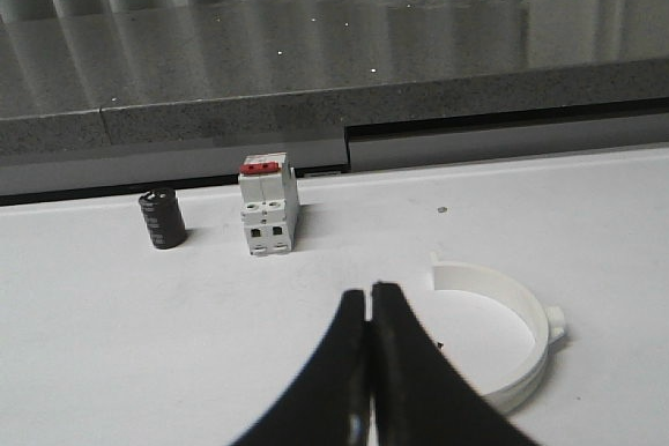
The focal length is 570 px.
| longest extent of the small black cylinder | 52 mm |
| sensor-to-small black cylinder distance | 478 mm |
